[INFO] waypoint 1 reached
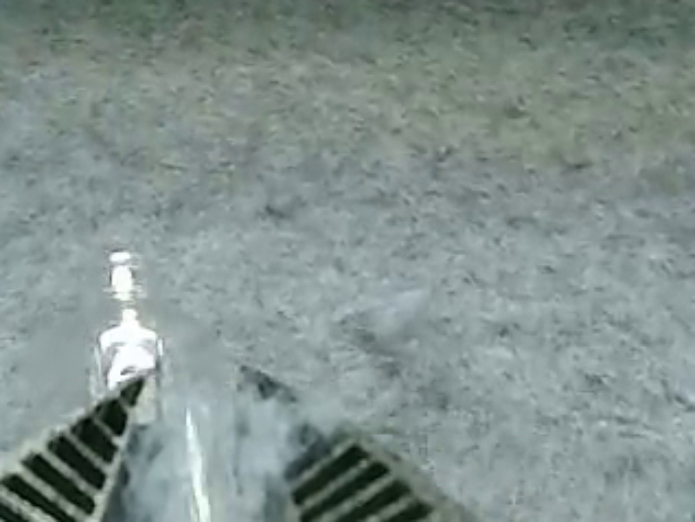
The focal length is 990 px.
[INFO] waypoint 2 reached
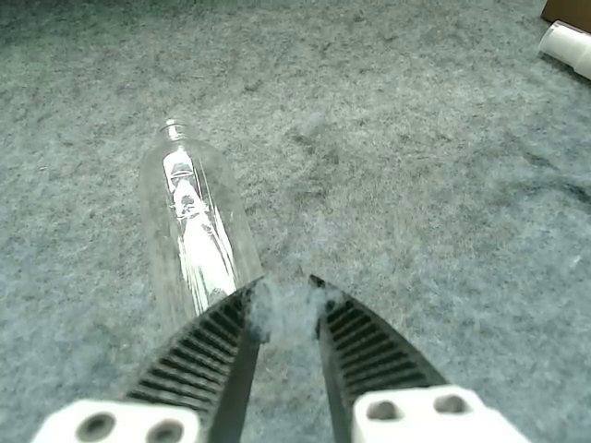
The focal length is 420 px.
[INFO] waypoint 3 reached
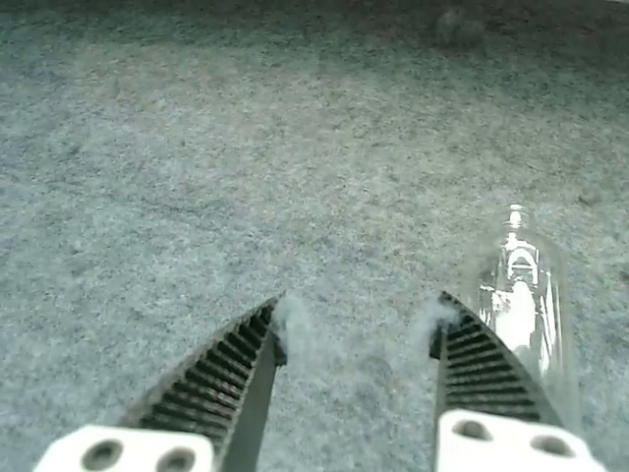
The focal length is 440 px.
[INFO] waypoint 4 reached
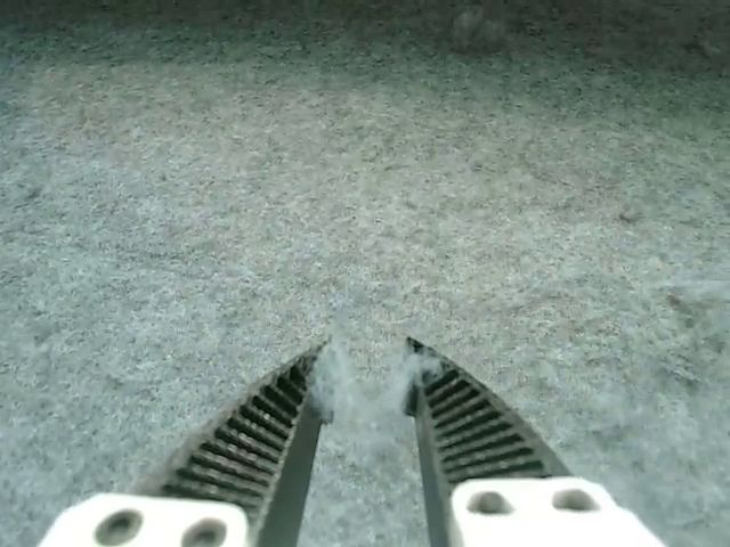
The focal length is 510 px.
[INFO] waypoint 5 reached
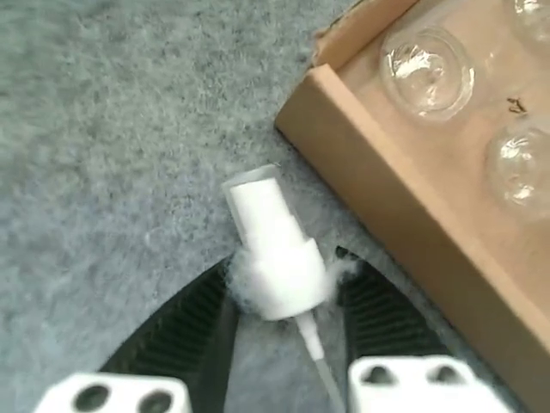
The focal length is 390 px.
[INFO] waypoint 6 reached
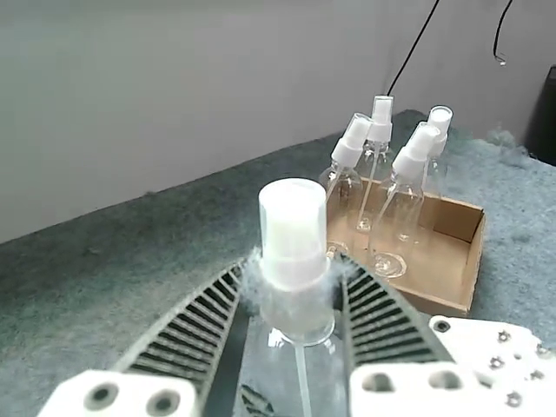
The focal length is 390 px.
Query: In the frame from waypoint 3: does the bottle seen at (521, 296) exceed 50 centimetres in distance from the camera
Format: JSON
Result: {"estimate": false}
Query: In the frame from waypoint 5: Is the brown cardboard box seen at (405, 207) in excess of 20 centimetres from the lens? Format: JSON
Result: {"estimate": false}
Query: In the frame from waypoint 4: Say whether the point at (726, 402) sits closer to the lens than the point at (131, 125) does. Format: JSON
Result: {"estimate": true}
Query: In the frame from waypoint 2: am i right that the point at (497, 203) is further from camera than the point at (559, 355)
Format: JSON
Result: {"estimate": true}
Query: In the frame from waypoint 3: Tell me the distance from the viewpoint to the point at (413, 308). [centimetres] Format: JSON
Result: {"estimate_cm": 20.8}
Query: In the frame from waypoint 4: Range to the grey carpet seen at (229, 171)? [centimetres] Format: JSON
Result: {"estimate_cm": 27.0}
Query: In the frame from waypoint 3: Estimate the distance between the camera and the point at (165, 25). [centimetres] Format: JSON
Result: {"estimate_cm": 34.6}
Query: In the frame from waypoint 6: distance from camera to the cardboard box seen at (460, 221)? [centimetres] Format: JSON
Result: {"estimate_cm": 41.7}
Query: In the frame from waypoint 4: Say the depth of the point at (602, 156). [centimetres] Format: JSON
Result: {"estimate_cm": 27.4}
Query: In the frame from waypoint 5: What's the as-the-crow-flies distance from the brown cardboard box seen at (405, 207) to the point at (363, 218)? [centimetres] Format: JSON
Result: {"estimate_cm": 2.8}
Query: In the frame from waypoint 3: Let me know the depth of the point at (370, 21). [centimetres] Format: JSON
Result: {"estimate_cm": 34.5}
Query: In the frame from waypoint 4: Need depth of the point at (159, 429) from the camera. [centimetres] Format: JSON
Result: {"estimate_cm": 19.3}
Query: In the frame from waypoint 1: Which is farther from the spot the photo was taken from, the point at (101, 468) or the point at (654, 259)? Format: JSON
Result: {"estimate": "point at (654, 259)"}
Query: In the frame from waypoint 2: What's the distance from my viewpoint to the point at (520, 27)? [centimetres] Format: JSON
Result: {"estimate_cm": 26.5}
